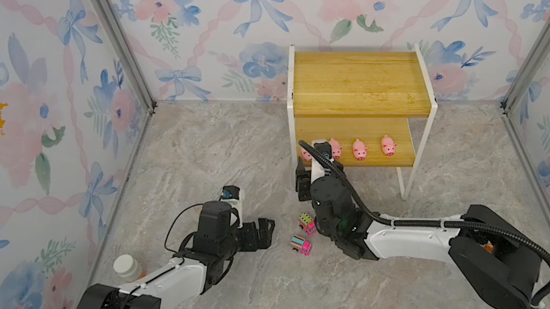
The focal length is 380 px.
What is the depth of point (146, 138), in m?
1.186
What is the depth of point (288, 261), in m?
0.902
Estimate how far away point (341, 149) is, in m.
0.882
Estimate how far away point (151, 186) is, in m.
1.032
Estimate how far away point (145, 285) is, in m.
0.499
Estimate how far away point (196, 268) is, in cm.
63.1
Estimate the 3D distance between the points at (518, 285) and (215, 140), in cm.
87.1
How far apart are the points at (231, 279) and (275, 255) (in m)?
0.114
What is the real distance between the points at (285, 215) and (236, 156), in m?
0.244
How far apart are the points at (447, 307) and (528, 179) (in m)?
0.467
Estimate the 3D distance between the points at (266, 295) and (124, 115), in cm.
68.1
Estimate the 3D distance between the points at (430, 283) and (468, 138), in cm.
47.6
